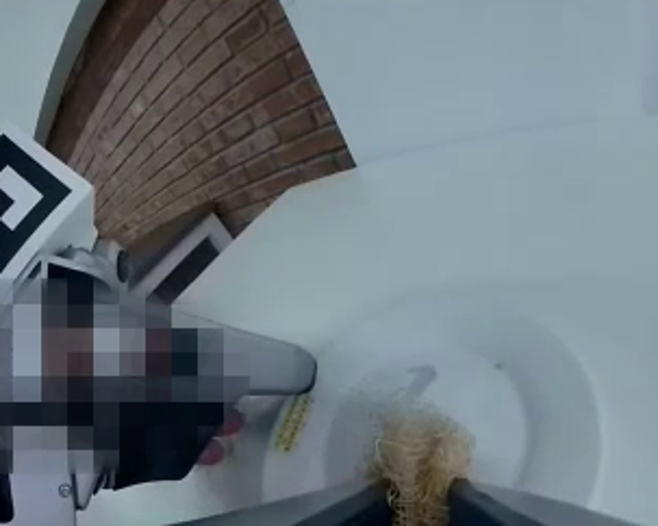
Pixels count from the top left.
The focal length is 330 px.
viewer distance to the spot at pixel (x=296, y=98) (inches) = 29
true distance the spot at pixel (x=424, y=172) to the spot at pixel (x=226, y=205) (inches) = 33
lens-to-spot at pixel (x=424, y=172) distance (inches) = 15
